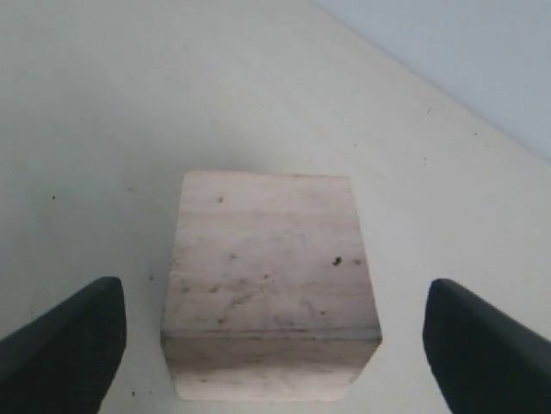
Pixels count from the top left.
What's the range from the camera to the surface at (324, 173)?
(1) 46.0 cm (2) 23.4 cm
2
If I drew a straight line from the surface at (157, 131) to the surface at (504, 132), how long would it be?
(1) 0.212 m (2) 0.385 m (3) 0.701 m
1
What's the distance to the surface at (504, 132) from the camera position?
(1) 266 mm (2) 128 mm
1
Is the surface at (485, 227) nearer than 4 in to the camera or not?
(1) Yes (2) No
2
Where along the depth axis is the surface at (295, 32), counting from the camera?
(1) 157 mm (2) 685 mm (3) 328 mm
3
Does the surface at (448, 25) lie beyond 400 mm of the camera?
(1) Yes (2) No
2
